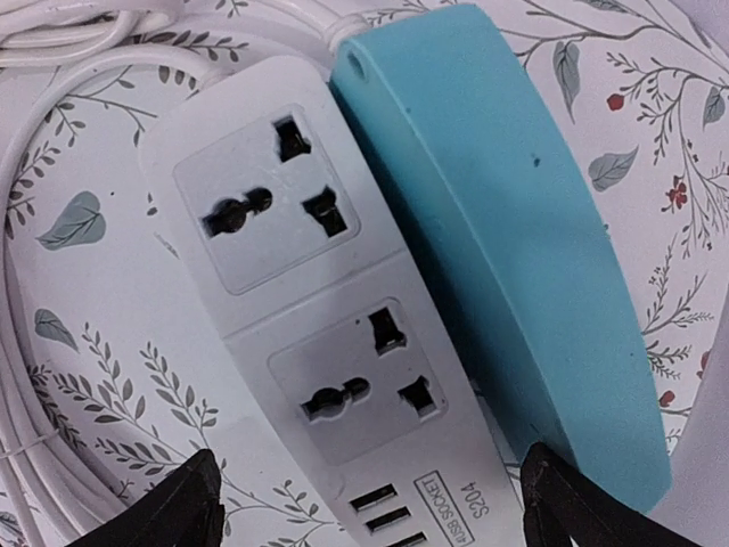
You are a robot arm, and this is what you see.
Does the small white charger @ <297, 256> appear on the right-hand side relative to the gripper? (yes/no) No
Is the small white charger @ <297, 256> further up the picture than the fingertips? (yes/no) Yes
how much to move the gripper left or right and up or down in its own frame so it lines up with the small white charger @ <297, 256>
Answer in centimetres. 1.6 left; 5.4 up
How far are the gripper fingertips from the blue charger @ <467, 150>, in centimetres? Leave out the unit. 8.1
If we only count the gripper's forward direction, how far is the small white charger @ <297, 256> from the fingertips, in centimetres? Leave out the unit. 1.6
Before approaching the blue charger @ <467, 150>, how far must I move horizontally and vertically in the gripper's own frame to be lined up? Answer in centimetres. 1.8 right; 7.9 up
